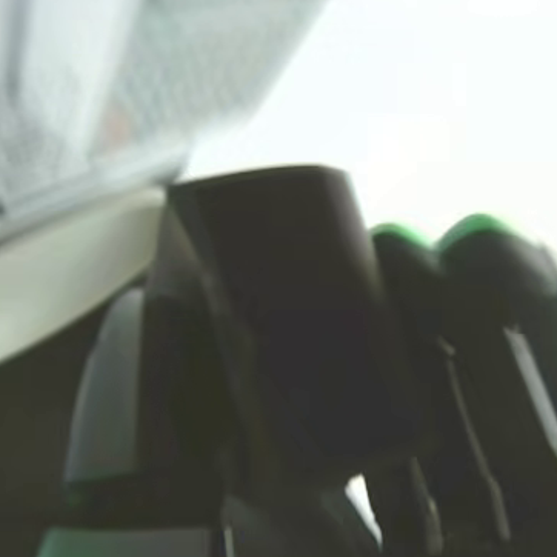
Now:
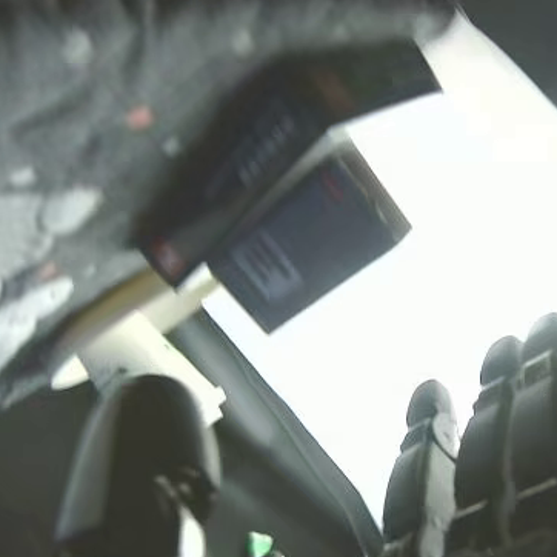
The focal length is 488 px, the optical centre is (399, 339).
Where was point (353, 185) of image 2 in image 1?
out of view
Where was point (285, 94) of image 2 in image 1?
out of view
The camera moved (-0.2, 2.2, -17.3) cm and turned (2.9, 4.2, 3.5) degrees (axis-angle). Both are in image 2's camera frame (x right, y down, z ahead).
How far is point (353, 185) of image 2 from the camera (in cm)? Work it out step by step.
Match in image 1: out of view, so can't triangulate
Estimated depth ≈ 23.8 cm
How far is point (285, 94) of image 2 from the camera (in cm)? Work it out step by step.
Match in image 1: out of view, so can't triangulate
Estimated depth ≈ 19.4 cm
